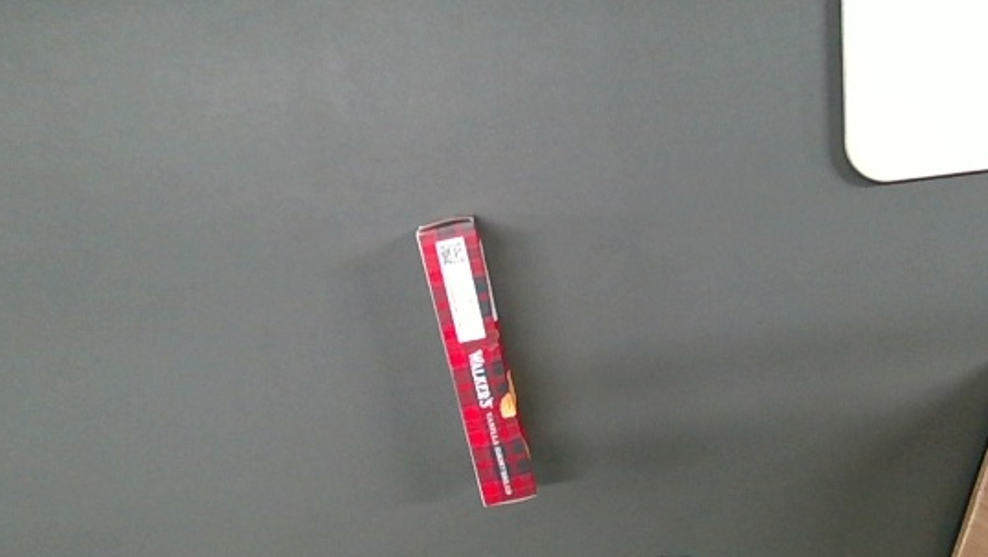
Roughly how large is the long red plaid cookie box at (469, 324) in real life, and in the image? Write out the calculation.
Actual size ≈ 21.7 cm
Edge pixels: (444, 220), (513, 500)
Size in the image = √((513 - 444)² + (500 - 220)²) = 288 px
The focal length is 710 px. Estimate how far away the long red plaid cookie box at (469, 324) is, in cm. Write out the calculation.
Distance from the camera = focal length · actual size / size in the image = 710 · 21.7 / 288 = 53.5 cm
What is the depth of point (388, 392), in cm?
62.4
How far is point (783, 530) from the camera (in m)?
0.648
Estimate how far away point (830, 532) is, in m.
0.648
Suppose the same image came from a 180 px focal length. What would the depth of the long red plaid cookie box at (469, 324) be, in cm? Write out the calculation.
Distance from the camera = focal length · actual size / size in the image = 180 · 21.7 / 288 = 13.6 cm
